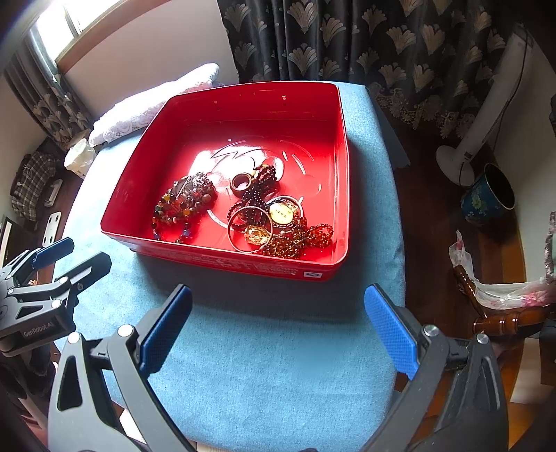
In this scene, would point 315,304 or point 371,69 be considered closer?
point 315,304

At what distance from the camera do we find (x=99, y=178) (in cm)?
30.2

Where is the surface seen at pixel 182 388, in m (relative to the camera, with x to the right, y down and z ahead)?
(-0.103, 0.170, 0.163)

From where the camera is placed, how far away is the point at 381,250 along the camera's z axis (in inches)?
8.01

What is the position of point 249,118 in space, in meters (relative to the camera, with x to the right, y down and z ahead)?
(-0.045, -0.168, 0.292)

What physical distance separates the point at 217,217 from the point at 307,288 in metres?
0.13

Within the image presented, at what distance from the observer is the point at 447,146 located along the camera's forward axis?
0.84 meters

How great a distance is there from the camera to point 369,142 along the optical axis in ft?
0.84

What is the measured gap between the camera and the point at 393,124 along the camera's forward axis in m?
0.90

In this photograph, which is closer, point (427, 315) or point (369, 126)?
point (369, 126)

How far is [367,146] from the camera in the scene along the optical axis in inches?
10.02

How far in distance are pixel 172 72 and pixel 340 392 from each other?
1138 millimetres

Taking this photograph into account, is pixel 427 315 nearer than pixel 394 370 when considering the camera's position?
No

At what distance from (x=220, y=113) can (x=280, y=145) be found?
115mm

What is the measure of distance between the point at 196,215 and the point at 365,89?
1.183 feet

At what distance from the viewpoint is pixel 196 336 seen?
0.19m

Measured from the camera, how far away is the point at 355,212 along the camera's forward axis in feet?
0.73
